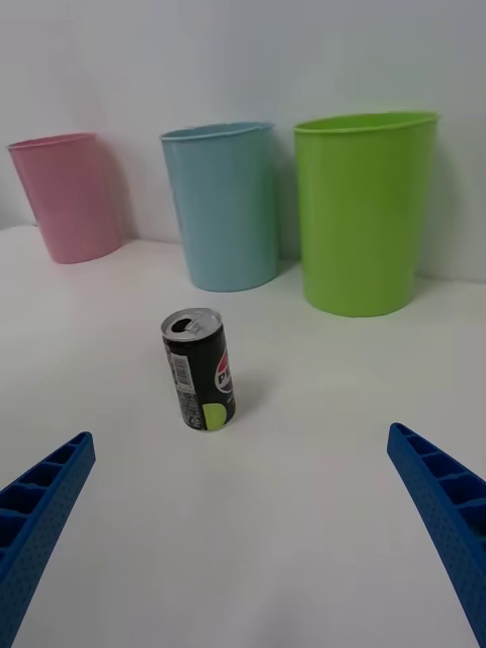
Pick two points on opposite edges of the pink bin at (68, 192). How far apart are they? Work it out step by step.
True size ≈ 14.7 cm
Opposite edges: (31, 206), (107, 187)
Apparent size = √((107 - 31)² + (206 - 187)²) = 78 px
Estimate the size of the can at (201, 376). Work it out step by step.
True size ≈ 11.2 cm
Opposite edges: (188, 308), (212, 429)
Apparent size = √((212 - 188)² + (429 - 308)²) = 123 px
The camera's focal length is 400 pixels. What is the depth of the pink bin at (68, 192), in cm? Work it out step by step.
Depth = focal length × true size / apparent size = 400 × 14.7 / 78 = 75.4 cm
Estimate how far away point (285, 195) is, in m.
0.64
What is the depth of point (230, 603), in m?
0.24
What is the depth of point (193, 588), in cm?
25.1
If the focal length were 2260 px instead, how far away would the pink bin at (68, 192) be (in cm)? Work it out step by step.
Depth = focal length × true size / apparent size = 2260 × 14.7 / 78 = 425.9 cm
